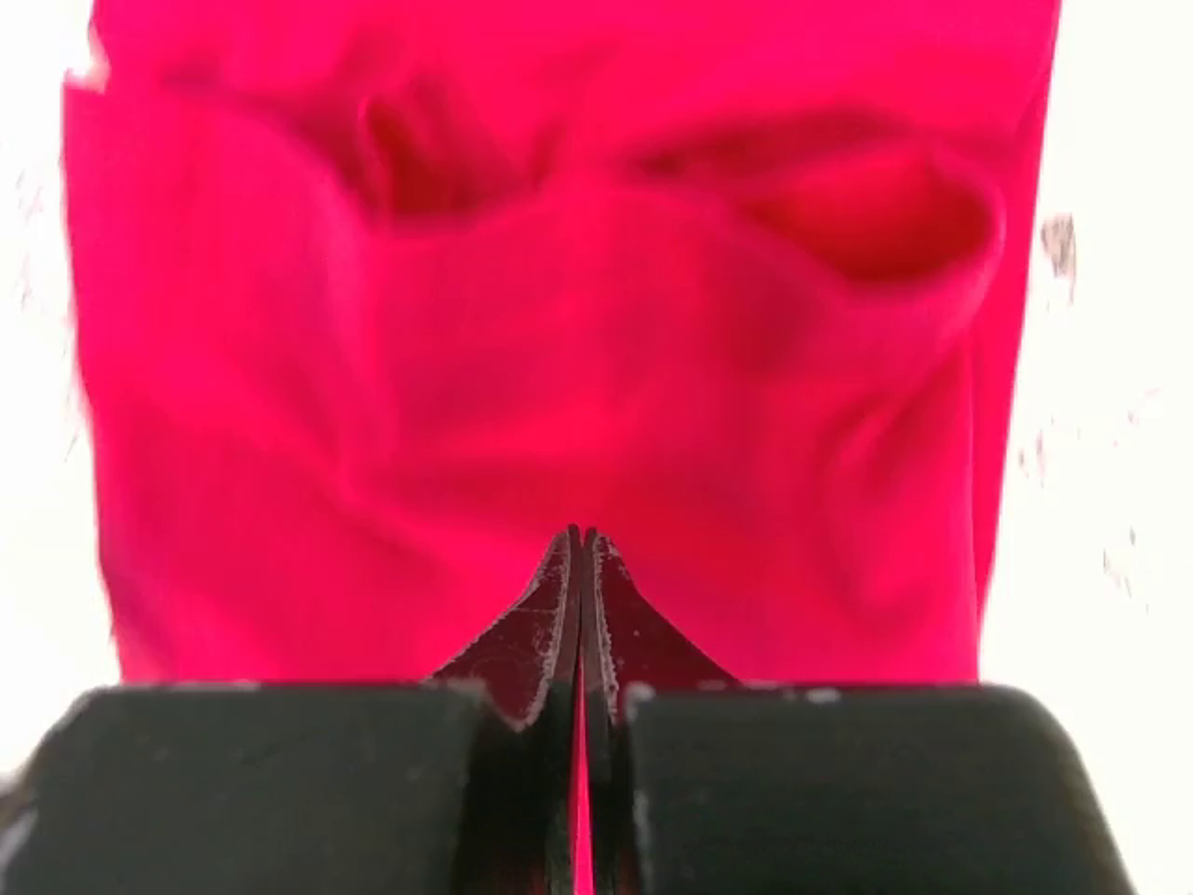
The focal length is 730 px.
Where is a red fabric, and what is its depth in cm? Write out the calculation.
Location: (450, 280)
Endpoints: (79, 341), (1016, 341)
Span in pixels = 1016 - 79 = 937 px
Actual span: about 24.1 cm
Depth = focal length * actual span / span in pixels = 730 * 24.1 / 937 = 18.8 cm
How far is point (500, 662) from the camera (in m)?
0.084
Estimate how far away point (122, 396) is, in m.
0.201
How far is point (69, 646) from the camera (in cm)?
22.9
